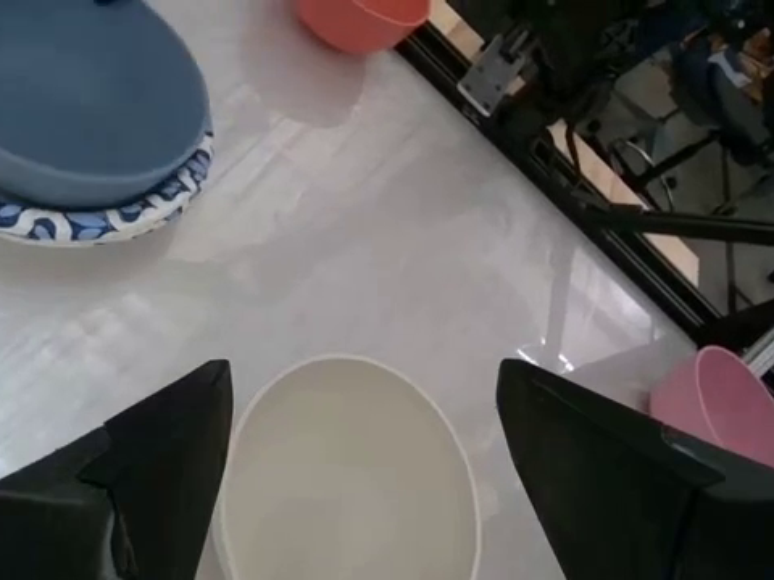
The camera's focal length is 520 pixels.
1. Is the separation between the blue round bowl at pixel (52, 86) and the tool tip below 200mm? (Y/N)
N
